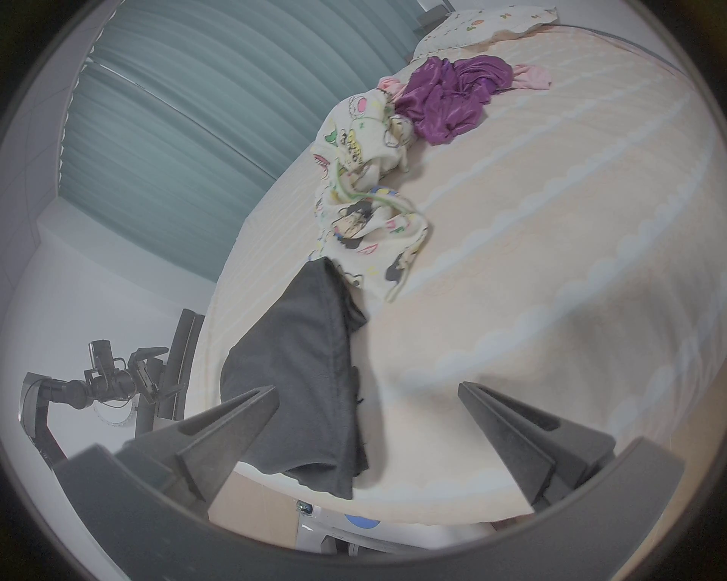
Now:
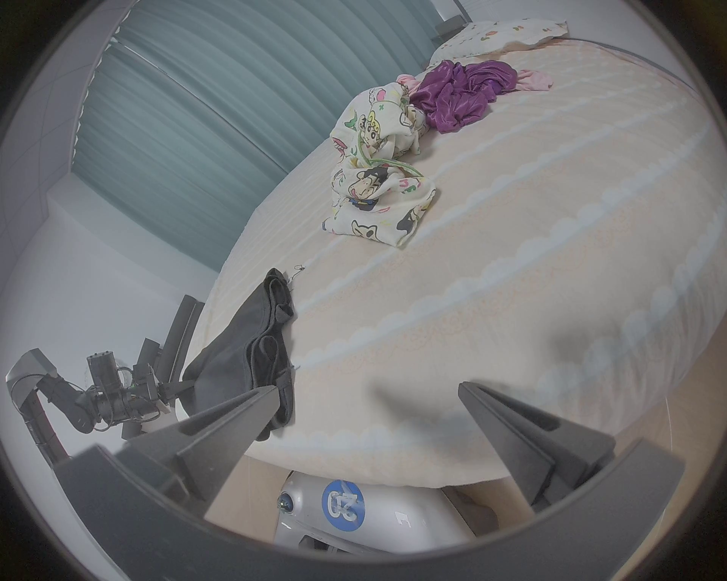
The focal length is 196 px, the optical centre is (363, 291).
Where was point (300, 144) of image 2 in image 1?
[287, 149]
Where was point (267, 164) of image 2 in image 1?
[255, 173]
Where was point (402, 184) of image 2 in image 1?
[389, 225]
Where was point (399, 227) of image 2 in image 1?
[387, 277]
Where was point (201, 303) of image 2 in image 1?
[201, 316]
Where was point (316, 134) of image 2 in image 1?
[302, 138]
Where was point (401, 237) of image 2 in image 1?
[390, 290]
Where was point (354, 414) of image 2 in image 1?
hidden
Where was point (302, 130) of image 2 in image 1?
[288, 135]
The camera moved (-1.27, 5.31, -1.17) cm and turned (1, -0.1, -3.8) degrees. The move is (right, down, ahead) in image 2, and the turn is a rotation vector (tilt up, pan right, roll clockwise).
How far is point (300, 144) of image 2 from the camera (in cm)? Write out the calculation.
In image 1: (287, 149)
Lens distortion: too large to triangulate
Depth by eye ≈ 125.8 cm
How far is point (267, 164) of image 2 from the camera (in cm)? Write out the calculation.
In image 1: (255, 173)
Lens distortion: too large to triangulate
Depth by eye ≈ 135.1 cm
